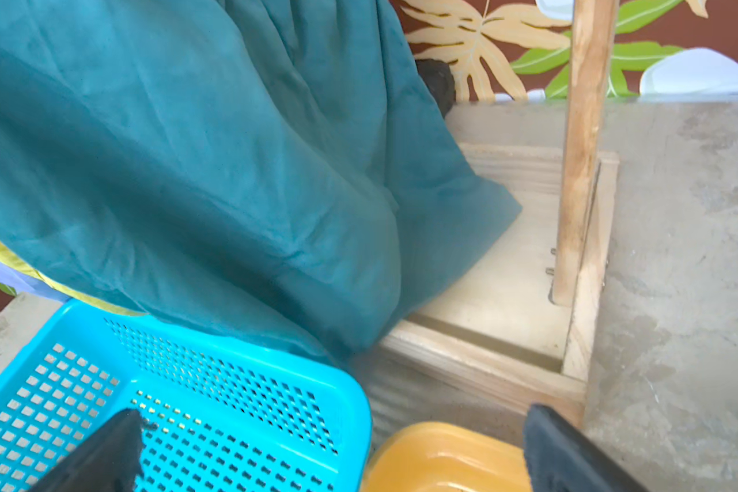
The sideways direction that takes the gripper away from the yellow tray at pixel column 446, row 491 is left.
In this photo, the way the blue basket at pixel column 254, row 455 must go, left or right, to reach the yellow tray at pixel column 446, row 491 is right.
